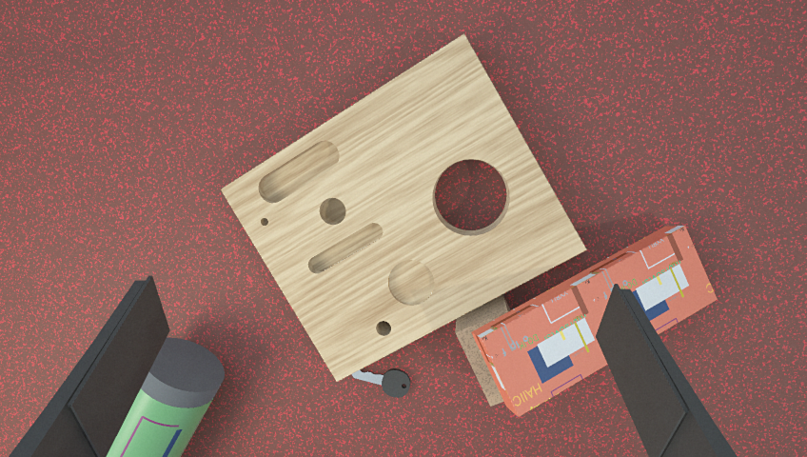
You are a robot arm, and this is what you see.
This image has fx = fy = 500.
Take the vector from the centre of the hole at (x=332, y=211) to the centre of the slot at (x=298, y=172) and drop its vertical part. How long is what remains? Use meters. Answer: 0.038
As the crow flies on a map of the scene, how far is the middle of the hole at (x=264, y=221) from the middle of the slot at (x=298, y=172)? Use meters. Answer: 0.045
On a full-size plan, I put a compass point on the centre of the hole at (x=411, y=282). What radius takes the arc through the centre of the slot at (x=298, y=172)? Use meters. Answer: 0.114
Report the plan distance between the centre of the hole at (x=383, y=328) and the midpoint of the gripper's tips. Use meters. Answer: 0.096
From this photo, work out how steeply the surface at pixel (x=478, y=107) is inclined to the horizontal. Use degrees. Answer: 0
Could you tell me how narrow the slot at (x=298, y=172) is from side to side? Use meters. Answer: 0.021
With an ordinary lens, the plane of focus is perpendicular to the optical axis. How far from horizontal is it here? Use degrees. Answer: 10
